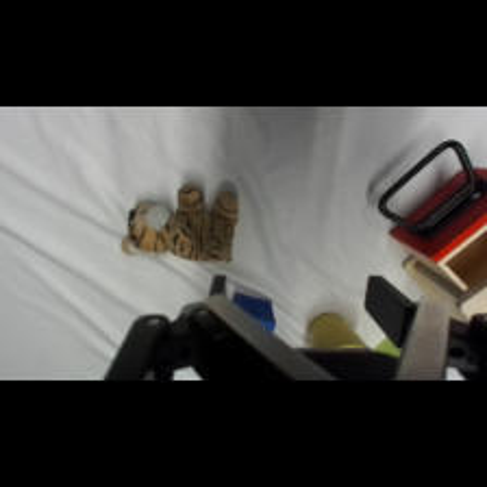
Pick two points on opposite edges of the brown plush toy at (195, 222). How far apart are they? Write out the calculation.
Real size ≈ 12.7 cm
Edge pixels: (132, 216), (233, 227)
Size in the image = √((233 − 132)² + (227 − 216)²) = 102 px
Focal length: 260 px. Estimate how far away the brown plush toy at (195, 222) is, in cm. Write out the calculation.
Depth = focal length × real size ÷ size in the image = 260 × 12.7 ÷ 102 = 32.4 cm
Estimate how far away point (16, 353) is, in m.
0.422
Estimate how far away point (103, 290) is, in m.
0.384
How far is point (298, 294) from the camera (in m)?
0.395
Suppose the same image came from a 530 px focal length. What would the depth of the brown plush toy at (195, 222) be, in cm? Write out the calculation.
Depth = focal length × real size ÷ size in the image = 530 × 12.7 ÷ 102 = 66.0 cm
